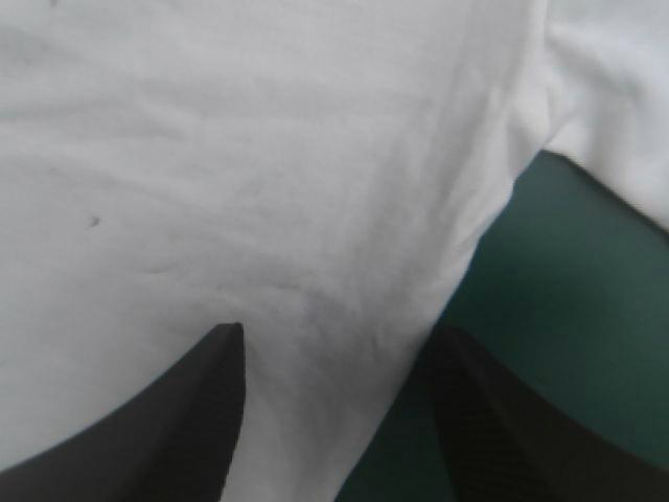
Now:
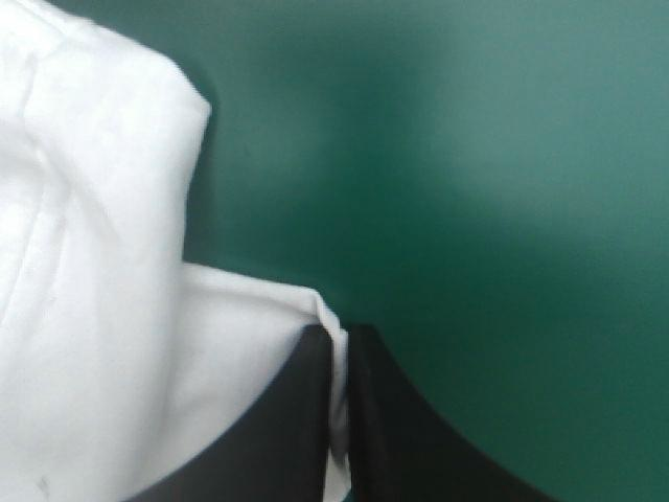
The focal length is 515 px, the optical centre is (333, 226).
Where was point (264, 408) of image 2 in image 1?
on the gripper
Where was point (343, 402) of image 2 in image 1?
on the gripper
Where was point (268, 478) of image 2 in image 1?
on the gripper
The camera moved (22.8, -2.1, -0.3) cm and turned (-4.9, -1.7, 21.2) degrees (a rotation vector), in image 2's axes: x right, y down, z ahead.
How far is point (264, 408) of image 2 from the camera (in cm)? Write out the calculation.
Same point in image 1: it moves with the camera, so can't triangulate
Estimated depth ≈ 8.3 cm
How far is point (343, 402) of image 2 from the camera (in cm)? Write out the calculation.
Same point in image 1: it moves with the camera, so can't triangulate
Estimated depth ≈ 11.2 cm
